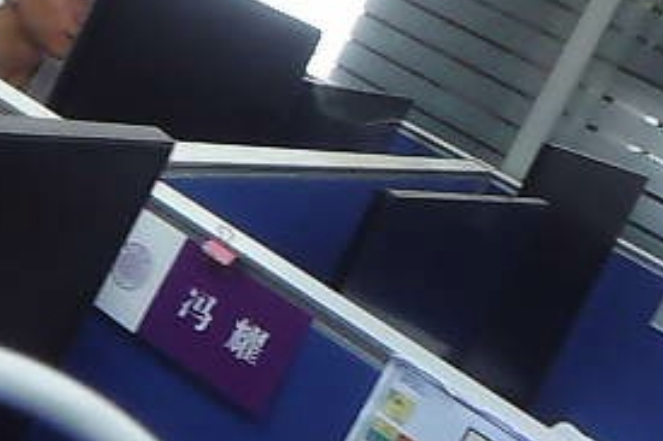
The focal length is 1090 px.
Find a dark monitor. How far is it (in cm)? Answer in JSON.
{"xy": [189, 56], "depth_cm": 131.0}
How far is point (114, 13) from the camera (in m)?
1.258
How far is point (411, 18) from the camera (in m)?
2.030
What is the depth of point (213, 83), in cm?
133.1
